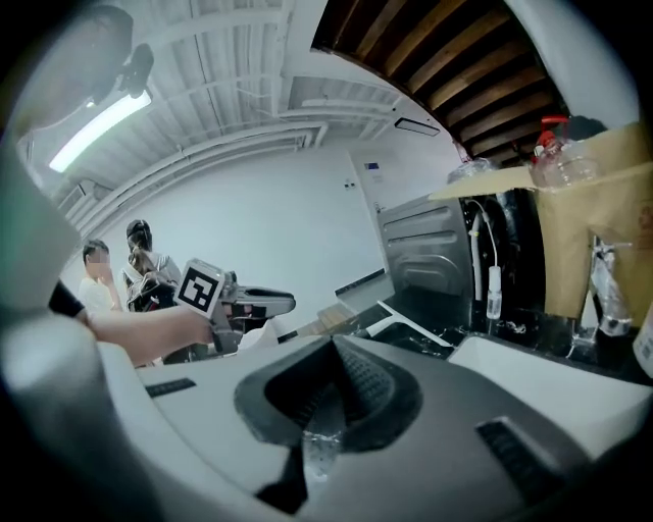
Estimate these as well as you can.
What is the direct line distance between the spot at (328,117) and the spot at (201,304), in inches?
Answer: 95.5 inches
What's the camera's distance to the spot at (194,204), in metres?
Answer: 1.531 metres
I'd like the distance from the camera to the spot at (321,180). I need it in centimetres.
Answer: 208.6 centimetres
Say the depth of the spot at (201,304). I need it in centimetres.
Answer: 17.5 centimetres
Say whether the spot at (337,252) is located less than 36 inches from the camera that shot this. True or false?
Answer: false
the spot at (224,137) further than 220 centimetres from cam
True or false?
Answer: false
